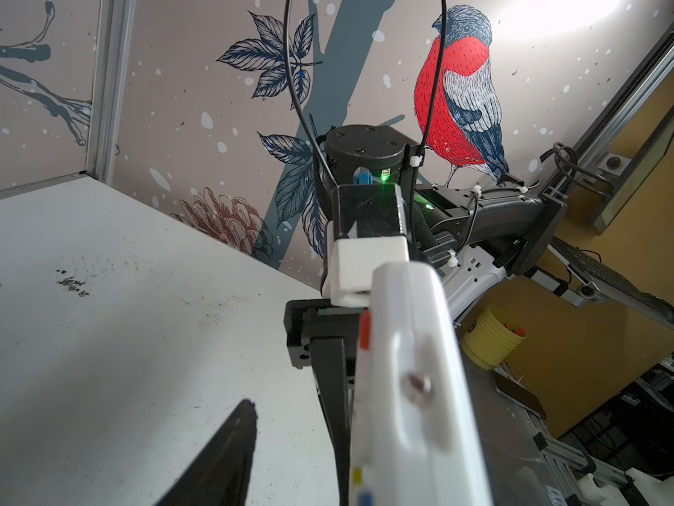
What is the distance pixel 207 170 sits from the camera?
711 millimetres

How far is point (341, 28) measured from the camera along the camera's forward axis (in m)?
0.555

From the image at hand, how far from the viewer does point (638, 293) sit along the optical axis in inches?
25.32

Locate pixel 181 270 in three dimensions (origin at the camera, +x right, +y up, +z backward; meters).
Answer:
(-0.322, -0.032, -0.590)

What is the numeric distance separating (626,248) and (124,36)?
1328mm

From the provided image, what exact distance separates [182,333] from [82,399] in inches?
5.72

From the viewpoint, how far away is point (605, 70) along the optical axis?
1.839ft

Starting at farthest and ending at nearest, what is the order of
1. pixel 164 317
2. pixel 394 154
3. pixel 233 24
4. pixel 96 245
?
1. pixel 233 24
2. pixel 96 245
3. pixel 164 317
4. pixel 394 154

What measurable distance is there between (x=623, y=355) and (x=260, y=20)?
1.361 m

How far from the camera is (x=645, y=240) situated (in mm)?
760

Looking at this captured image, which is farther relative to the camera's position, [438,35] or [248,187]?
[248,187]

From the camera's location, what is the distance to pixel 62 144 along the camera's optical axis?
0.619 metres

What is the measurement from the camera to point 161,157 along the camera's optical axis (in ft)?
2.323

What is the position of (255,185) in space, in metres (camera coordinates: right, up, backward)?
(-0.206, 0.159, -0.715)

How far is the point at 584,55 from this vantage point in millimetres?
549

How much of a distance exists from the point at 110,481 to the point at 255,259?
18.81 inches

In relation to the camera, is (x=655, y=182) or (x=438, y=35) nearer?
(x=438, y=35)
